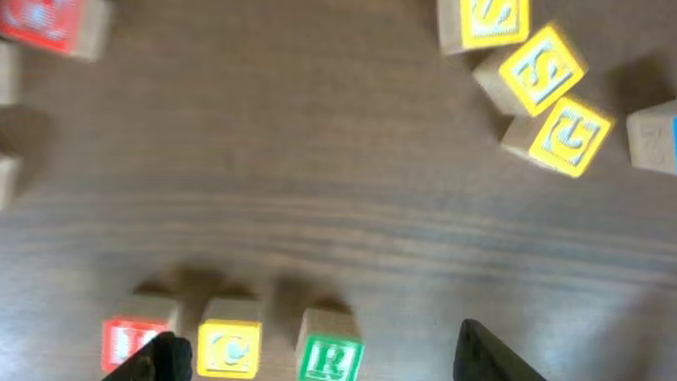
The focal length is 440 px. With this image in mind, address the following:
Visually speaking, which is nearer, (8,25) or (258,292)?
(8,25)

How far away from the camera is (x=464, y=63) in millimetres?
239

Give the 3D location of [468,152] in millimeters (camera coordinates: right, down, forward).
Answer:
(71, -21, 248)

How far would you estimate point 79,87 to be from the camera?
21.8 cm

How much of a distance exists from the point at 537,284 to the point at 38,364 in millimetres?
301

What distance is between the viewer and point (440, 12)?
228 mm

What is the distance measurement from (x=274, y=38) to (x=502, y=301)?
0.655 ft

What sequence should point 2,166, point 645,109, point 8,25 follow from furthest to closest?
point 645,109
point 2,166
point 8,25

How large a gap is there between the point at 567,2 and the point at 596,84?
0.047 metres

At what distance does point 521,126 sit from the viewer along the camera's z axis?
0.232 meters

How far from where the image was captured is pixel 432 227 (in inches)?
10.03

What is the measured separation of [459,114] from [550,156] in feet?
0.164

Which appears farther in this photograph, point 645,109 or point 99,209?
point 645,109

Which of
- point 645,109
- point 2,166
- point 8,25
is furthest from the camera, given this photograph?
point 645,109

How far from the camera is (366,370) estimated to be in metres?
0.269

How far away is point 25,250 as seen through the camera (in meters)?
0.231

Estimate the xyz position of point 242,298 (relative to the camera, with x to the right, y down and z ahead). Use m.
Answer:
(-0.056, 0.063, 0.251)

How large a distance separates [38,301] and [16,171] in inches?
2.97

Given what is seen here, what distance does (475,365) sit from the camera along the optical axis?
0.092m

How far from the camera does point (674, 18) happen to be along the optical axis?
24.6 cm

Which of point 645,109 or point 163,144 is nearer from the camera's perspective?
point 163,144

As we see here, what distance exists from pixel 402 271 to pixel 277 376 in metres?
0.099

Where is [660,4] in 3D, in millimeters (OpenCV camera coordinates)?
(168, -98, 244)
